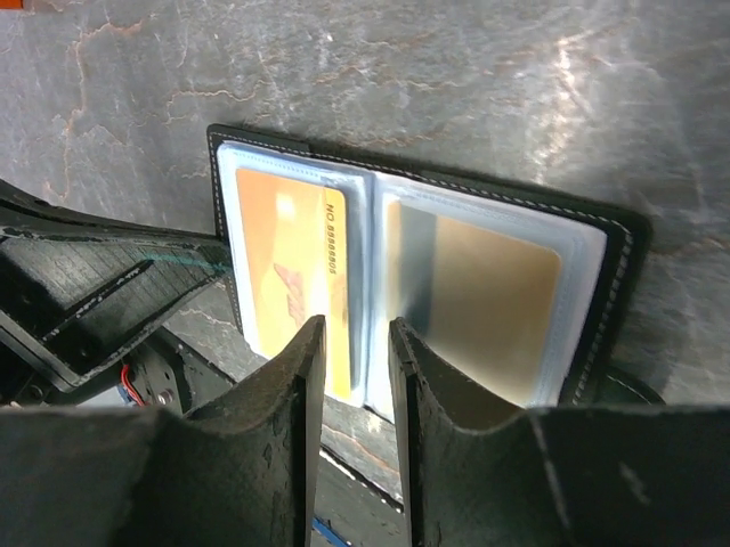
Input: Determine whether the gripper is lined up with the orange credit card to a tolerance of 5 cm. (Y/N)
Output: Y.
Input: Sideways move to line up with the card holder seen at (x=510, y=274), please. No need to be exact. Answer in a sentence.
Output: The left-right offset of the card holder seen at (x=510, y=274) with respect to the end effector is 4 cm right.
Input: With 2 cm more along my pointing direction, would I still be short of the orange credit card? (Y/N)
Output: Y.
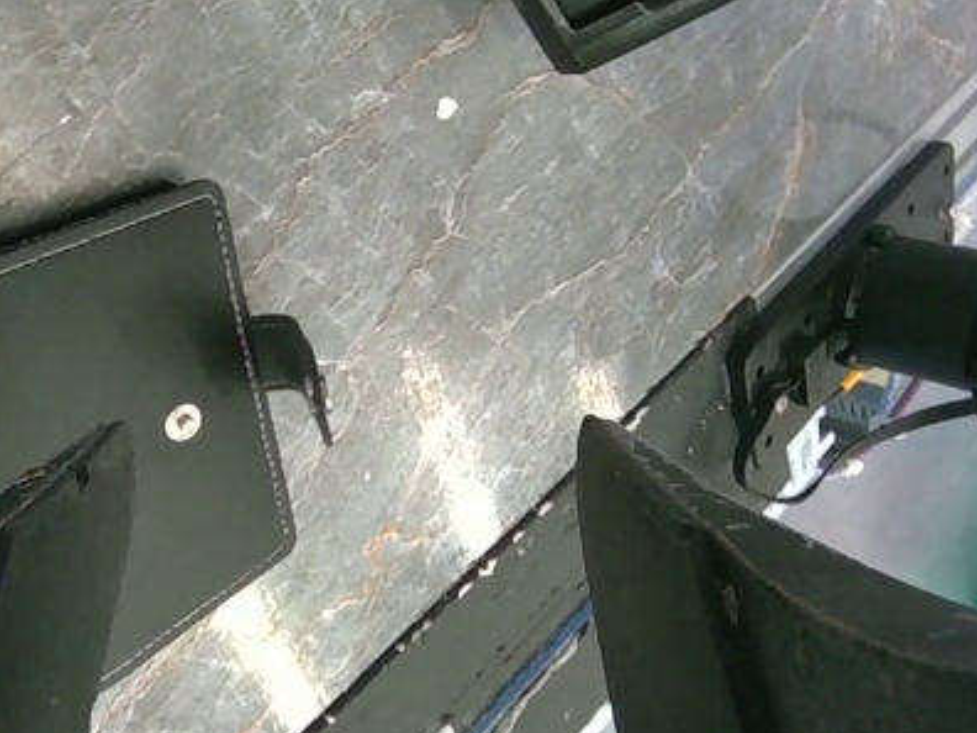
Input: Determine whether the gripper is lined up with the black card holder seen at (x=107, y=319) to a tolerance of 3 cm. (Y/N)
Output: N.
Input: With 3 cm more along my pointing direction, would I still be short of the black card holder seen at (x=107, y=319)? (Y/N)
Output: Y.
